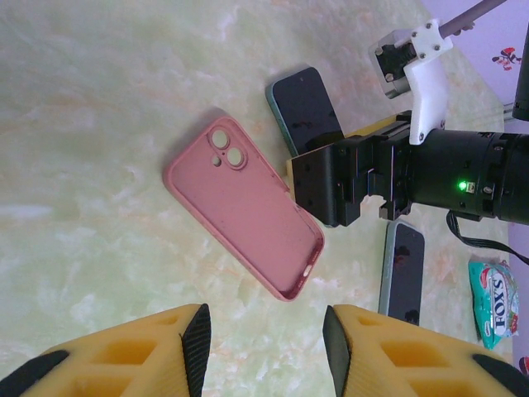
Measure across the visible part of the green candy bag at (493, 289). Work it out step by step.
Real span ≈ 12.2 cm
Edges: (490, 261), (500, 339)
Span in pixels = √((500 − 490)² + (339 − 261)²) = 79 px
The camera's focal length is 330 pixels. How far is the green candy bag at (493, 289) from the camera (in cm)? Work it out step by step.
Distance from the camera = focal length × real span / span in pixels = 330 × 12.2 / 79 = 51.0 cm
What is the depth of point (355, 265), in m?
0.340
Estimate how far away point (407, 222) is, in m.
0.417
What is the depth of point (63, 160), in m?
0.183
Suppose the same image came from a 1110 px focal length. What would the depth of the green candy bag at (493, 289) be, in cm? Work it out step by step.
Distance from the camera = focal length × real span / span in pixels = 1110 × 12.2 / 79 = 171.4 cm
